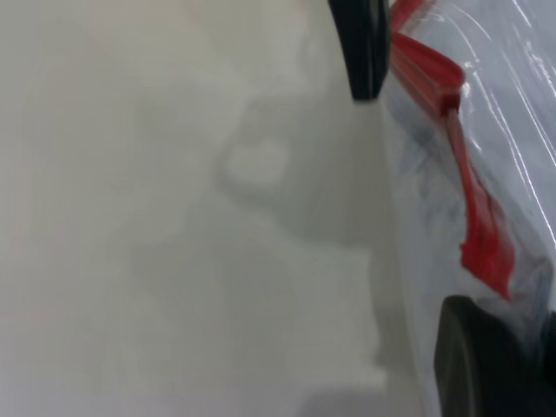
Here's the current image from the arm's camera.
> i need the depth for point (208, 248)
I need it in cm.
27.0 centimetres.
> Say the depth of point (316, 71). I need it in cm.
29.6 centimetres.
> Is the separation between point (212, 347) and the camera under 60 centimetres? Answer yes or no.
Yes.
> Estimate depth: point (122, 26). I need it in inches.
12.9 inches.
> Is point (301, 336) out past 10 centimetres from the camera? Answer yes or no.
Yes.
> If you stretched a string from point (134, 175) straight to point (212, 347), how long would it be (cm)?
10.5 centimetres.
